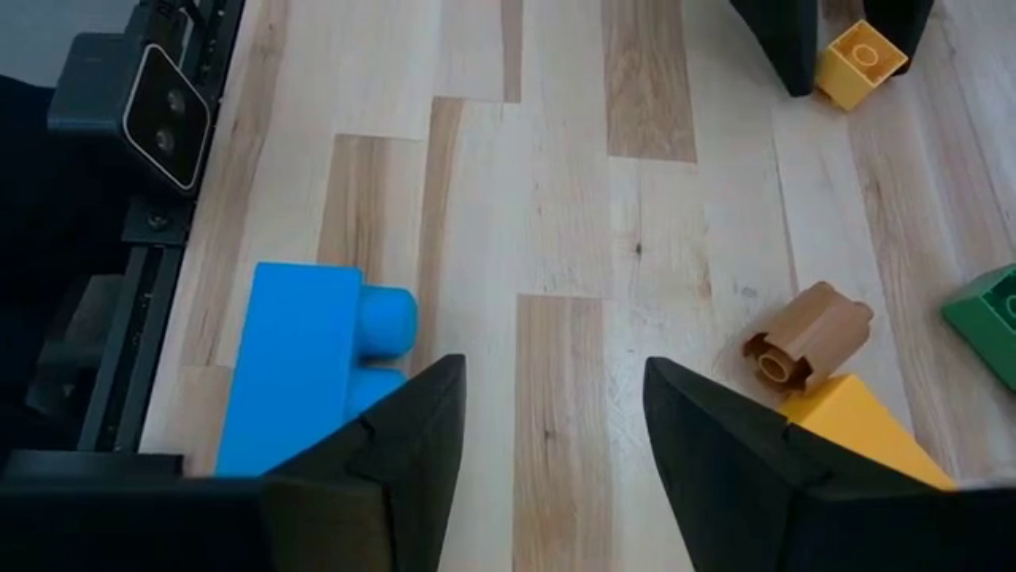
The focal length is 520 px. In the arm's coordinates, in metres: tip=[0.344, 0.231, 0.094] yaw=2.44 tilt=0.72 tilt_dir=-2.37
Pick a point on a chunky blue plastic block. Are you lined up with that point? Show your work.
Chunky blue plastic block: pixel (326, 320)
Going straight down, the gripper lands at: (512, 423)
Offset right in the picture ≈ -0.070 m
Offset up in the picture ≈ 0.031 m
Picture right, in the arm's axes = (cos(yaw), sin(yaw)) = (cos(2.44), sin(2.44)) = (-0.764, 0.645)
Picture up, in the arm's axes = (-sin(yaw), cos(yaw)) = (-0.645, -0.764)
Move = offset right × picture right + offset up × picture up = -0.070 × (-0.764, 0.645) + 0.031 × (-0.645, -0.764) = (0.033, -0.069) m
Target = tip + move = (0.344, 0.231) + (0.033, -0.069) = (0.377, 0.162) m
Length of the move = √(0.033² + (-0.069)²) = 0.076 m
Lined up (within 0.02 m)? 0.076 ≥ 0.02, so no
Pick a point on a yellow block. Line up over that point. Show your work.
Yellow block: pixel (862, 57)
Going straight down, the gripper lands at: (512, 423)
Offset right in the picture ≈ 0.186 m
Offset up in the picture ≈ 0.190 m
Picture right, in the arm's axes = (cos(yaw), sin(yaw)) = (cos(2.44), sin(2.44)) = (-0.764, 0.645)
Picture up, in the arm's axes = (-sin(yaw), cos(yaw)) = (-0.645, -0.764)
Move = offset right × picture right + offset up × picture up = 0.186 × (-0.764, 0.645) + 0.190 × (-0.645, -0.764) = (-0.265, -0.025) m
Target = tip + move = (0.344, 0.231) + (-0.265, -0.025) = (0.079, 0.206) m
Length of the move = √((-0.265)² + (-0.025)²) = 0.266 m
Lined up before the move (within 0.02 m)? 0.266 ≥ 0.02, so no
